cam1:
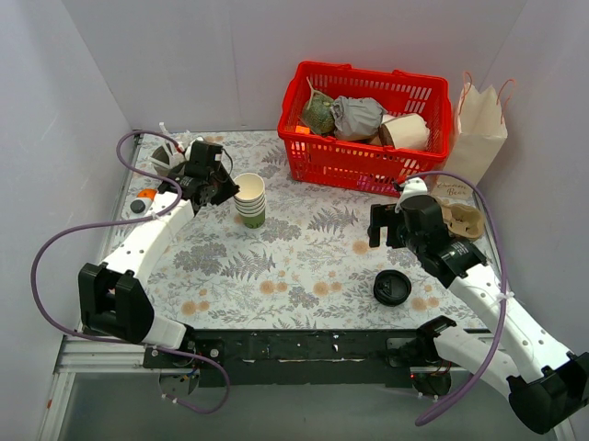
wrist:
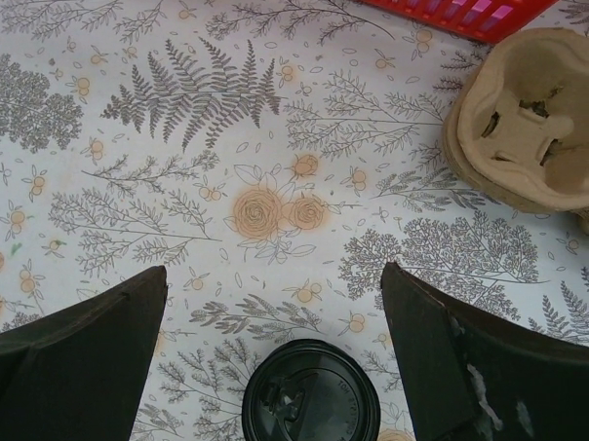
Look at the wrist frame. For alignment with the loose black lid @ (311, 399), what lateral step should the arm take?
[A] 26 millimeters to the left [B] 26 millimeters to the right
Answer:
B
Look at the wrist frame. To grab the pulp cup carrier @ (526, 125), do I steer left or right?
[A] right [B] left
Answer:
A
